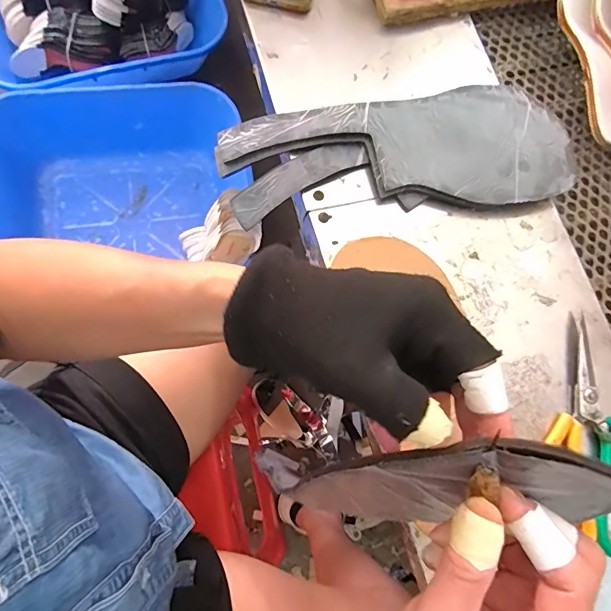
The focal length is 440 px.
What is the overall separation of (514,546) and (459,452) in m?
0.07

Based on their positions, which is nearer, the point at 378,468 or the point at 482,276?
the point at 378,468

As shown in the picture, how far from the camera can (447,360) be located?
0.19 m

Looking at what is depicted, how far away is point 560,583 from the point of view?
168 mm

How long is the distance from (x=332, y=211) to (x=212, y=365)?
0.24m

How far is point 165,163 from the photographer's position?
1.12 metres

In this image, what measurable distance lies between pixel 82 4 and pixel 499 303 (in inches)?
53.13

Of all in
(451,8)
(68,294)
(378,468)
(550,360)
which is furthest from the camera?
(451,8)

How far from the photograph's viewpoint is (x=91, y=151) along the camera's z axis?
1.10 metres

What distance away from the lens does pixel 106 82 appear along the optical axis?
3.473 ft

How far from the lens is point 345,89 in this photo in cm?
43.6

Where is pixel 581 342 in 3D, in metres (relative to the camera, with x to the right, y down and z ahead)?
(0.241, 0.033, 0.383)

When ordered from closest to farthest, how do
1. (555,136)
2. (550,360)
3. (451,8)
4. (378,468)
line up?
(378,468) → (550,360) → (555,136) → (451,8)

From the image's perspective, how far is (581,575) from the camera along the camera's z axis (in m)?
0.17

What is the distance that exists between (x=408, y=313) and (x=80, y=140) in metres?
1.15

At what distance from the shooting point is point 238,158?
0.42 metres

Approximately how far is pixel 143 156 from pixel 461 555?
3.877 ft

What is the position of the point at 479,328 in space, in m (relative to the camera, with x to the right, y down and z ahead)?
(0.153, 0.020, 0.386)

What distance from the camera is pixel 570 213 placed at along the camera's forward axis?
445mm

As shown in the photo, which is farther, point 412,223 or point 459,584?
point 412,223

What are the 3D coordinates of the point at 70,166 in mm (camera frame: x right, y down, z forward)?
(-585, -346, 1089)

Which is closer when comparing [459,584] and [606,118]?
[459,584]

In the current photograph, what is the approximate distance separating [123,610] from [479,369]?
21.6 cm
